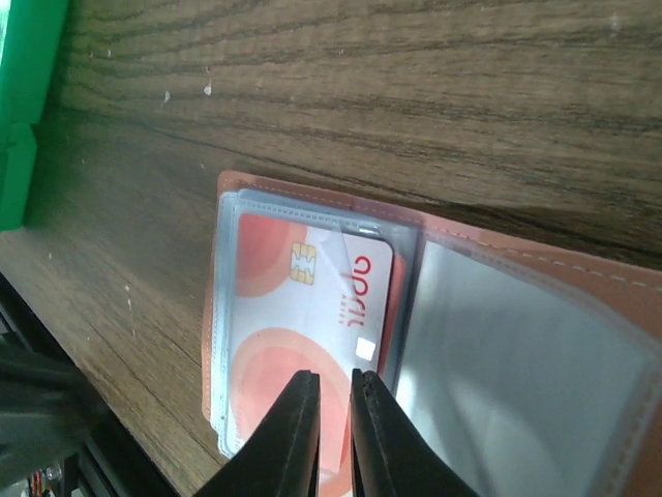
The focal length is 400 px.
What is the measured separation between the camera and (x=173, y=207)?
18.6 centimetres

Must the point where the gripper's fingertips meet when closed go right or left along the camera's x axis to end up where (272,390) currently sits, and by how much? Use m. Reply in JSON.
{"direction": "left", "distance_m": 0.020}

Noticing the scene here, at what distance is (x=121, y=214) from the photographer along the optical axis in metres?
0.22

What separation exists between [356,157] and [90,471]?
0.32 m

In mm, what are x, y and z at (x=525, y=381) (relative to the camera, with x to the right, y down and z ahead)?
(42, 28, 86)

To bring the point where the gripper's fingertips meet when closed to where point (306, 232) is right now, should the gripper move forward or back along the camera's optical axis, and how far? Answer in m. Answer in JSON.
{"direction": "forward", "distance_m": 0.018}

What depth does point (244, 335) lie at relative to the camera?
135 mm

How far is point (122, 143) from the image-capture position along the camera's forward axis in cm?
21.6

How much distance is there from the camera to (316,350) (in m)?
0.12

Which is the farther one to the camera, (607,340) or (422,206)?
(422,206)

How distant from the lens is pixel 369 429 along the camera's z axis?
6.7 cm

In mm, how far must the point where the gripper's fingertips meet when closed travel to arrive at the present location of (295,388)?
17

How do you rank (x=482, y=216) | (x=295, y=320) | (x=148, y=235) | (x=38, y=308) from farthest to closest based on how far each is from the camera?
(x=38, y=308)
(x=148, y=235)
(x=295, y=320)
(x=482, y=216)

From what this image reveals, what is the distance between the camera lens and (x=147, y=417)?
0.741ft

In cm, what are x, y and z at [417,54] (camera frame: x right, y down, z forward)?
(2.2, -4.9, 10.2)

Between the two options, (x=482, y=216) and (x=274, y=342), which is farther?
(x=274, y=342)

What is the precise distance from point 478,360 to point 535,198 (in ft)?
0.13

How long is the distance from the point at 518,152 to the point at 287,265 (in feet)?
0.22

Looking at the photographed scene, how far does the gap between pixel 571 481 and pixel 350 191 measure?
87 millimetres

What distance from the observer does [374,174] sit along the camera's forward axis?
113 mm

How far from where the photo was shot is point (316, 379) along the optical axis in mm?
89

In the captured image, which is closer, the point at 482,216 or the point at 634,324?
the point at 634,324

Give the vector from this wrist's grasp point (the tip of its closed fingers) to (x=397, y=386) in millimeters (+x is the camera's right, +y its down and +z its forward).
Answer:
(16, 2, 10)

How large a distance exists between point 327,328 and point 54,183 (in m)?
0.28

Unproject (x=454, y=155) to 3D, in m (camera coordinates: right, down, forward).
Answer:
(0.031, -0.023, 0.098)

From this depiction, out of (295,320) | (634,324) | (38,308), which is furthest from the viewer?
(38,308)

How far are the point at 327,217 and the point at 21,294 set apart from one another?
1.366ft
